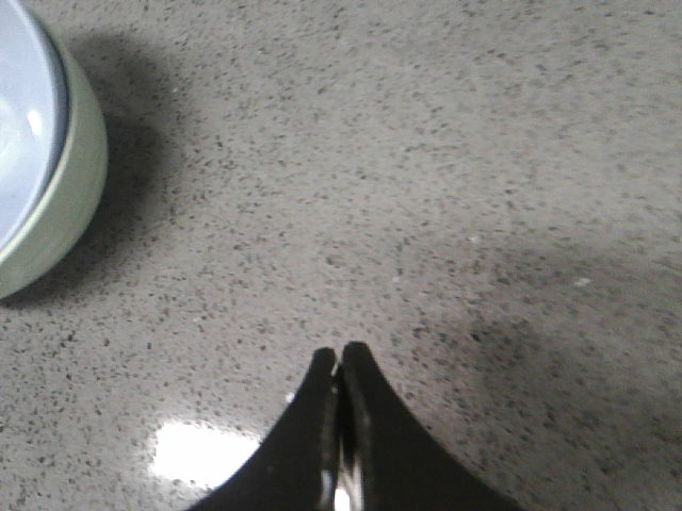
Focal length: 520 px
So how far away from us is the spot at pixel <303, 414> in this picture (millimeters)? Reply in plain English.
I'd estimate 84 millimeters.
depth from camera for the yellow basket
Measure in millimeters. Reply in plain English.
I don't see any yellow basket in this image.
Where in the image can you see the green bowl?
<59, 202>
Could you check if the spot at pixel <130, 187> is closer to the camera than 430 millimeters?
yes
